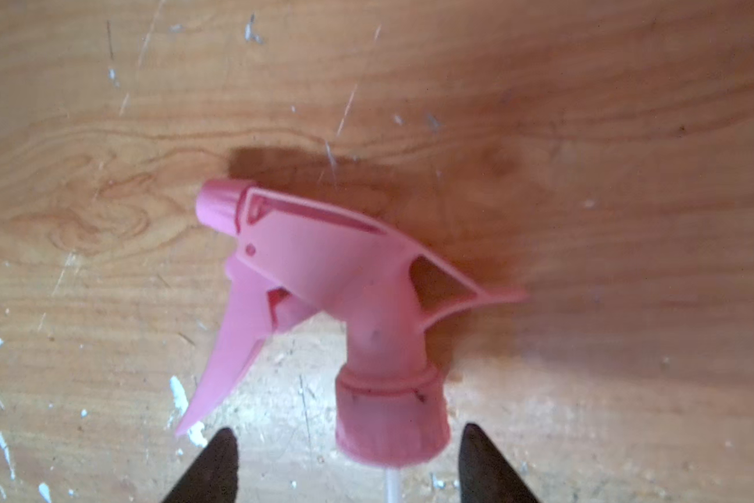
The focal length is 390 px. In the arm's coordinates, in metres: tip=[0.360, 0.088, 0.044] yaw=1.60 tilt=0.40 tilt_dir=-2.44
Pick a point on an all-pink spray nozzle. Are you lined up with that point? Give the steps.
All-pink spray nozzle: at (317, 256)
Where the gripper would land: (354, 443)
Error right in the image ≈ -0.013 m
Error up in the image ≈ 0.040 m
Image right, in the arm's axes = (cos(yaw), sin(yaw)) = (cos(1.60), sin(1.60)) = (-0.029, 1.000)
Image up, in the arm's axes = (-sin(yaw), cos(yaw)) = (-1.000, -0.029)
Move = error right × image right + error up × image up = -0.013 × (-0.029, 1.000) + 0.040 × (-1.000, -0.029) = (-0.040, -0.014) m
New position = tip + move = (0.360, 0.088) + (-0.040, -0.014) = (0.320, 0.074) m
Length of the move = √((-0.040)² + (-0.014)²) = 0.042 m
Lined up (within 0.02 m)? 0.042 ≥ 0.02, so no
